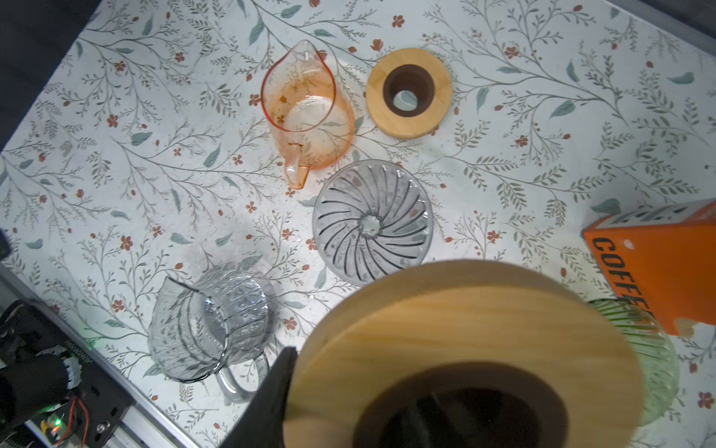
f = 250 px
* **the point at (616, 295) range from camera:** 11 inches.
* **the point at (64, 395) range from camera:** 12 inches.
* **the point at (261, 358) range from camera:** 12 inches.
* **the point at (76, 106) range from camera:** 14 inches.
* **the point at (587, 36) range from camera:** 12 inches.
